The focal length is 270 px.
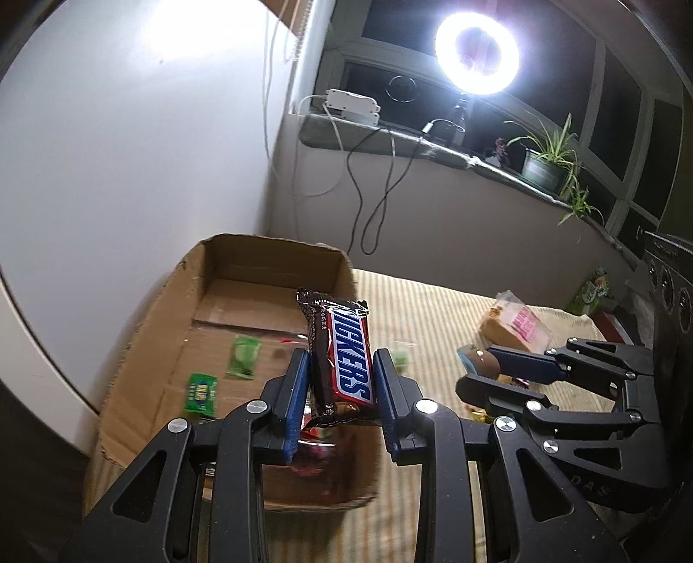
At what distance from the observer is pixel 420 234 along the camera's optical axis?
0.674 metres

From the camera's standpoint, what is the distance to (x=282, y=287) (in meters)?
0.318

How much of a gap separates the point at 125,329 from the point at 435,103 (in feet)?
5.048

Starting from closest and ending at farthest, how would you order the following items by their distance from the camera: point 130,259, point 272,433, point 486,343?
point 272,433
point 130,259
point 486,343

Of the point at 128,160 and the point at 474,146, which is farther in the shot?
the point at 474,146

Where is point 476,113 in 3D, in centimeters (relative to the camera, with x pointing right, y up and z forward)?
(69.7, 89.9, 103.0)

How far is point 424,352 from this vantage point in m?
0.288

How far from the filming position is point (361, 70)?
3.290 ft

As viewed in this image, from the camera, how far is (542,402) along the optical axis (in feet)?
0.308

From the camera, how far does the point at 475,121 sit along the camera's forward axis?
3.467 ft

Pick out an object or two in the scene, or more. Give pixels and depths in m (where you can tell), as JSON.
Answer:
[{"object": "cardboard box", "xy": [242, 329], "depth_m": 0.253}, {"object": "windowsill", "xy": [384, 143], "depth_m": 0.546}, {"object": "ring light", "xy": [477, 59]}]

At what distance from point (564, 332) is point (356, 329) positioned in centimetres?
49.2

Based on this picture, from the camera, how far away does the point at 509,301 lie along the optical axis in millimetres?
331

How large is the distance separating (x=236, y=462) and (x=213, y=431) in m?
0.020

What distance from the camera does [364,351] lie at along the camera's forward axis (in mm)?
117

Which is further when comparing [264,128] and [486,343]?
[264,128]

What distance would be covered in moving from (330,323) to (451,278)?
0.711 meters

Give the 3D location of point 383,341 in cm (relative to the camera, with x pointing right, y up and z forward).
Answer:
(4.7, -6.1, 29.1)
